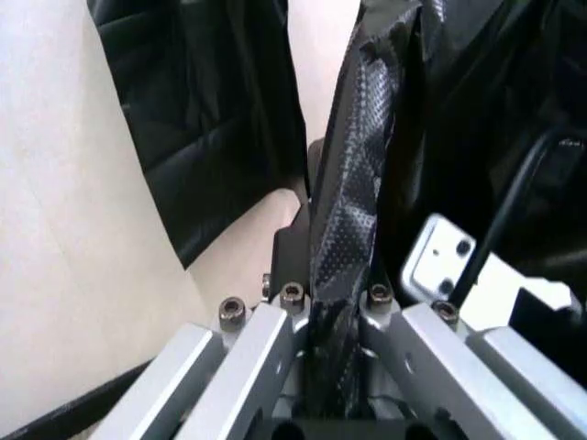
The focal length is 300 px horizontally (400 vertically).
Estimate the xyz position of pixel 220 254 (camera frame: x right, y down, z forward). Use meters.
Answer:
(-0.128, 0.045, 0.528)

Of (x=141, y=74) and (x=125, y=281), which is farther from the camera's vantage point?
(x=125, y=281)

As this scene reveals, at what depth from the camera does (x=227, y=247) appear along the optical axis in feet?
1.73

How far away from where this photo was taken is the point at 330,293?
0.306 ft

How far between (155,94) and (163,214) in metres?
0.11

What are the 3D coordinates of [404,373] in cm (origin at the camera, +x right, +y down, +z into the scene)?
(3.1, 3.1, 8.1)

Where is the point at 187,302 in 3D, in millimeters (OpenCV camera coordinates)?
(-189, 110, 534)

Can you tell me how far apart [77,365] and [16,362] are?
76 mm

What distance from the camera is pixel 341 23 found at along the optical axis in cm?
44.4

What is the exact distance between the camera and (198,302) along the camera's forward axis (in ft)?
1.78

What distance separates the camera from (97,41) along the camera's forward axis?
0.34 meters

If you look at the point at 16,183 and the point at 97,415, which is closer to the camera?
the point at 16,183

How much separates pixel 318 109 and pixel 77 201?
35.7 centimetres

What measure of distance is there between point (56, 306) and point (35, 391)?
0.429 feet

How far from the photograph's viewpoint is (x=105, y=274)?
444 millimetres

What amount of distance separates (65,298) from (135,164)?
18.4 centimetres

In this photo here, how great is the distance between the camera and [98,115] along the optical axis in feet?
1.21

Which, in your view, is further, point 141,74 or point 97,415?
point 97,415

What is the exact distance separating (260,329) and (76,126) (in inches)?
15.61

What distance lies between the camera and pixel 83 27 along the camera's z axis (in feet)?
1.10

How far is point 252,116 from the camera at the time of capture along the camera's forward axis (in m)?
0.46
